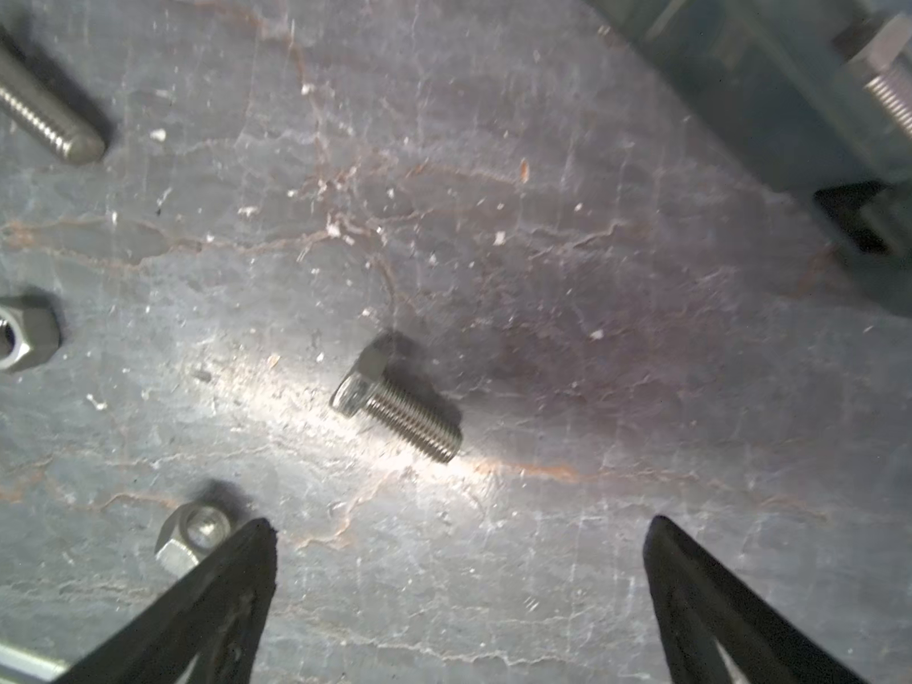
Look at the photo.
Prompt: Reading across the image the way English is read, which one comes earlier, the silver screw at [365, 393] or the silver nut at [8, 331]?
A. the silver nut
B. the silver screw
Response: A

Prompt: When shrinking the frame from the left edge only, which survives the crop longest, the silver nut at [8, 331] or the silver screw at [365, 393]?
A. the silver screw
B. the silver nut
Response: A

